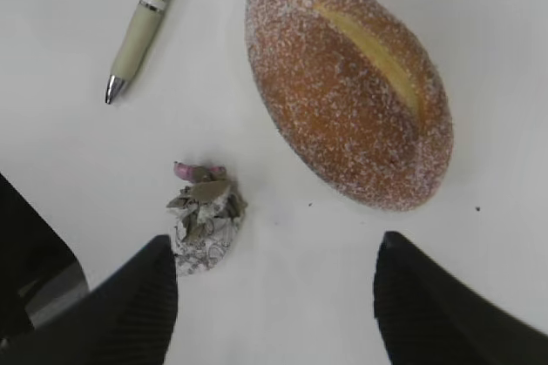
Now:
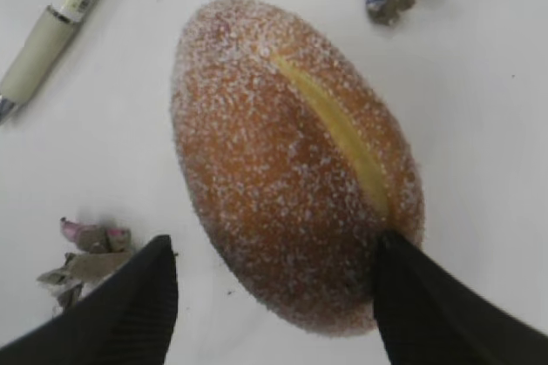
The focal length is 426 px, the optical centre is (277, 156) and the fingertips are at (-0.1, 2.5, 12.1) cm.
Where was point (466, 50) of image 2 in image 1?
out of view
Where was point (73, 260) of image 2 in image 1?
[191, 188]
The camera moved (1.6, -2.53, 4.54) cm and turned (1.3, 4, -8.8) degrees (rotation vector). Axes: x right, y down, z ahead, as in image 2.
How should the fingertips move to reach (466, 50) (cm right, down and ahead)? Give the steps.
In image 1: out of view, so can't triangulate
Estimated depth ≈ 15.1 cm
Right of the camera = (x − centre x) × depth ÷ focal length = (466 − 277) × 15.1 ÷ 426 = 6.7 cm
Down from the camera = (y − centre y) × depth ÷ focal length = (50 − 156) × 15.1 ÷ 426 = -3.8 cm
From the fingertips = (right, down, depth) − fingertips = (6.7, -3.8, 15.1) − (-0.1, 2.5, 12.1) = (6.8, -6.3, 3.0) cm
Between the fingers? no
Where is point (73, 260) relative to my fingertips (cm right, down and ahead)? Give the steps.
In image 1: (191, 188)
Lens distortion: small
Without the rotation = (191, 188) rotated by (-1.3, -4, 8.8) degrees = (155, 182)
Parallax in x = 155 − 73 = 82 px
Pixels from centre = 155 − 277 = -122 px
Depth = (focal length × move right − pixels from centre × move ahead) ÷ parallax = (426 × 1.6 − (-122) × 4.54) ÷ 82 = (681.6 − (-553.88)) ÷ 82 = 1235.48 ÷ 82 = 15.1 cm
Right of the camera ≈ -7.1 cm
Down from the camera ≈ 3.6 cm
From the fingertips = (right, down, depth) − fingertips = (-7.1, 3.6, 15.1) − (-0.1, 2.5, 12.1) = (-7.0, 1.1, 3.0) cm
Between the fingers? no
